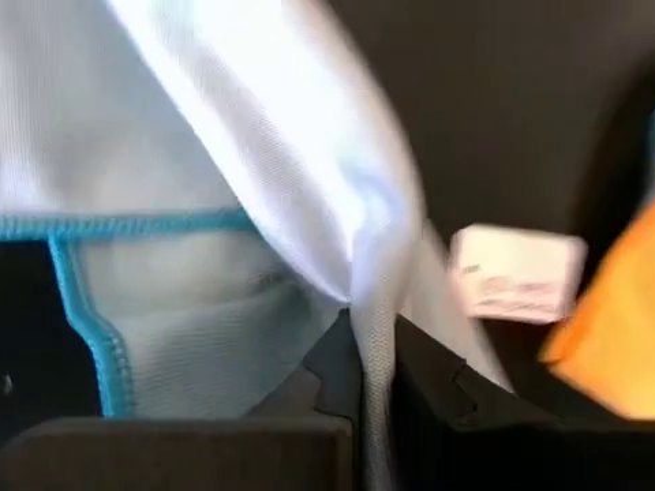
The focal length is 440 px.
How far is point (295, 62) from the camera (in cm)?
12.2
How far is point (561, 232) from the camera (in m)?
0.199
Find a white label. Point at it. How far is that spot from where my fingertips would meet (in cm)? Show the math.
Where the fingertips would meet: at (369, 327), depth ≈ 11.0 cm
White label: at (517, 266), depth ≈ 18.8 cm
Ahead = object depth - fingertip depth = 18.8 - 11.0 = 7.8 cm
Right of the fingertips ≈ 7.0 cm
Down from the fingertips ≈ -1.2 cm
Distance = √(ahead² + right² + down²) = √(7.8² + 7.0² + (-1.2)²) = 10.5 cm
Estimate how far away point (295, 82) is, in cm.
12.4
